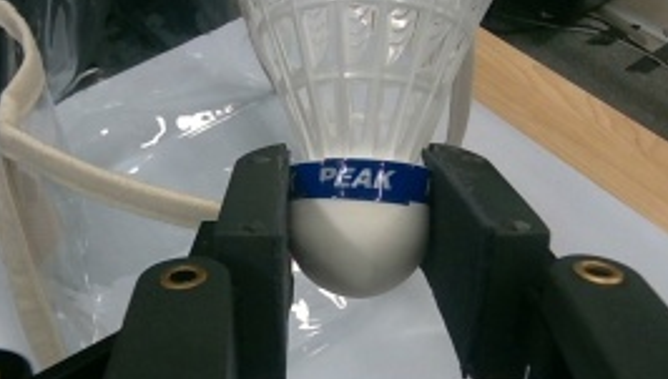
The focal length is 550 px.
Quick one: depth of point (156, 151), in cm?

42.6 cm, roughly.

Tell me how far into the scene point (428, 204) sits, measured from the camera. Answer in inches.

I'd estimate 4.0 in.

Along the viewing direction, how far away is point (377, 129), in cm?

Roughly 10.0 cm.

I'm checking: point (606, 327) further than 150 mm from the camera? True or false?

False.

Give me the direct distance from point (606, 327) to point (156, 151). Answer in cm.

That's roughly 40.3 cm.

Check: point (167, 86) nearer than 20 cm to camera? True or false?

False.

